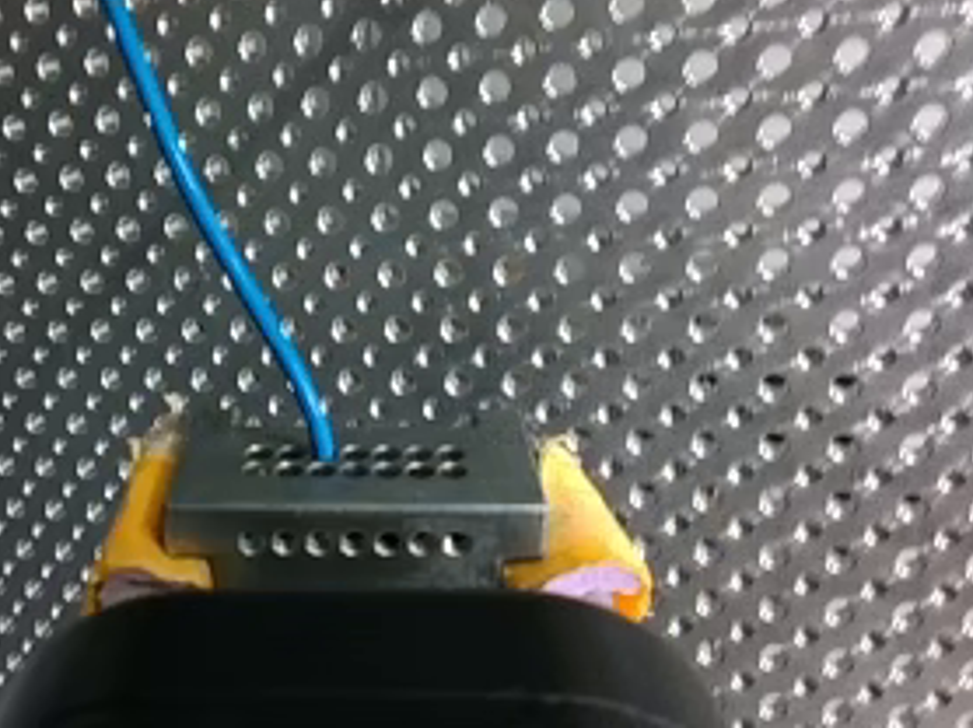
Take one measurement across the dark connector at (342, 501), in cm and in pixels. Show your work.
Actual size ≈ 4.0 cm
Edge pixels: (166, 499), (544, 504)
Apparent size = √((544 − 166)² + (504 − 499)²) = 378 px
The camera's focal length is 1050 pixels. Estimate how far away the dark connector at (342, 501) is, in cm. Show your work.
Distance = focal length × actual size / apparent size = 1050 × 4.0 / 378 = 11.1 cm
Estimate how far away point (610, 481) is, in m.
0.358
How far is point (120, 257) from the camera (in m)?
0.394
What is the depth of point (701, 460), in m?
0.345
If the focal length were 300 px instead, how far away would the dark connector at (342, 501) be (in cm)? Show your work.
Distance = focal length × actual size / apparent size = 300 × 4.0 / 378 = 3.2 cm
